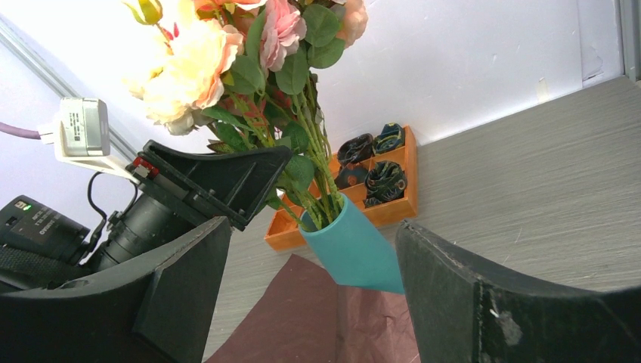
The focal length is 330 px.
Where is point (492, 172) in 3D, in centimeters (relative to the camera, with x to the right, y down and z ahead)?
(31.5, -2.5, 58.3)

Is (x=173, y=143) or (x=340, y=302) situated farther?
(x=173, y=143)

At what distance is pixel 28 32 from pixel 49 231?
3.109 feet

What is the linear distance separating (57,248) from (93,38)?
2.671 feet

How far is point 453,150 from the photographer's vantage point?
689 millimetres

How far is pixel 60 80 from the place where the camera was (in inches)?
35.75

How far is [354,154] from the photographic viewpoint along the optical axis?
0.782 m

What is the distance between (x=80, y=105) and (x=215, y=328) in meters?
0.581

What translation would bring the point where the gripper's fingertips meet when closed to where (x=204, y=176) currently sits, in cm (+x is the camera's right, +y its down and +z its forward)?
(-8.7, -2.5, 11.2)

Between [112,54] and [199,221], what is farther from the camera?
[112,54]

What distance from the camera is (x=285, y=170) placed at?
0.327 metres

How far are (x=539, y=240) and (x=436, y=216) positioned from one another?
16.4 centimetres

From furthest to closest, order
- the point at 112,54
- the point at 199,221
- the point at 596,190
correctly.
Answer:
the point at 112,54, the point at 596,190, the point at 199,221

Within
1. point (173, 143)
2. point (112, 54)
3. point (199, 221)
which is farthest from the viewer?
point (173, 143)

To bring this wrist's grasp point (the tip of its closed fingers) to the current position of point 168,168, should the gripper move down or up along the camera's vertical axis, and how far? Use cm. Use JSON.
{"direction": "up", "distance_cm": 3.1}

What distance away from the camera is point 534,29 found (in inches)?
23.34

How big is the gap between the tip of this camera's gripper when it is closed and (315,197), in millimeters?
224

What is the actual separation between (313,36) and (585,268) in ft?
1.358

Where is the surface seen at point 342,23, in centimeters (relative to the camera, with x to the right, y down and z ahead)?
(2.5, -15.7, 31.3)

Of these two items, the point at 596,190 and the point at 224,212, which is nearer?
the point at 224,212

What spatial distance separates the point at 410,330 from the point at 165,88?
0.337 m

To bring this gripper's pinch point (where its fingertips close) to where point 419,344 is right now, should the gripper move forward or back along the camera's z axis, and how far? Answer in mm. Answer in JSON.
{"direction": "back", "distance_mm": 32}

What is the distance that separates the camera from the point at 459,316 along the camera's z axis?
0.278 ft

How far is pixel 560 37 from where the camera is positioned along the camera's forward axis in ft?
1.941

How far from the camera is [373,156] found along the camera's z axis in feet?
2.464

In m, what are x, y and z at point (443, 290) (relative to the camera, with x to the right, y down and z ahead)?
(0.037, 0.031, 0.095)

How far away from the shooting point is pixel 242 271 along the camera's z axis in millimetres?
790
